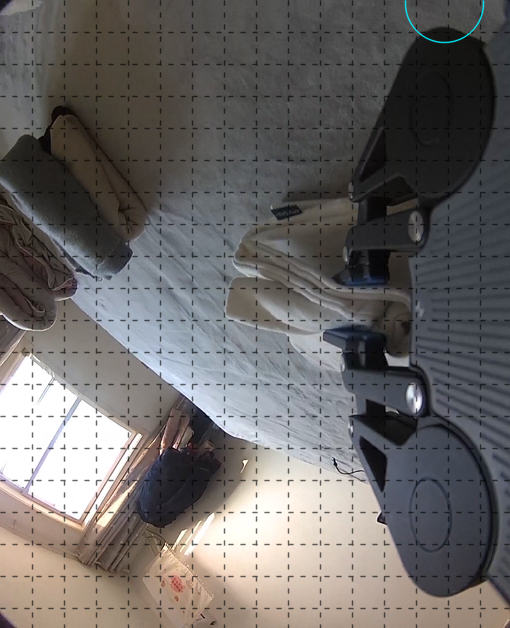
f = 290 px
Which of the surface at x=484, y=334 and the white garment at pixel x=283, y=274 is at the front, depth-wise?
the surface at x=484, y=334
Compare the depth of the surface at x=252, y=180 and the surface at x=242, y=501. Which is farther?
the surface at x=242, y=501
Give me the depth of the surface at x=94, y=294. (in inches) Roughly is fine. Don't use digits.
thirty-three inches
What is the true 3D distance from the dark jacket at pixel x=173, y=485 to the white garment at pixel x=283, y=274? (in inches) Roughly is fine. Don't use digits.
one hundred five inches
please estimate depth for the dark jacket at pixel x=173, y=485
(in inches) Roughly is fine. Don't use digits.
eighty-five inches
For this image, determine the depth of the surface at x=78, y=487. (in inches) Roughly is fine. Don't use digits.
eighty inches
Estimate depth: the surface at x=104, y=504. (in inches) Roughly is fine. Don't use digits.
eighty-one inches
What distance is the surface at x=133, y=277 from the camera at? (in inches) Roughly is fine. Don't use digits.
twenty inches
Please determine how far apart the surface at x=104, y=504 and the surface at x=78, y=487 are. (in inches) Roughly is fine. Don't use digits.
eleven inches
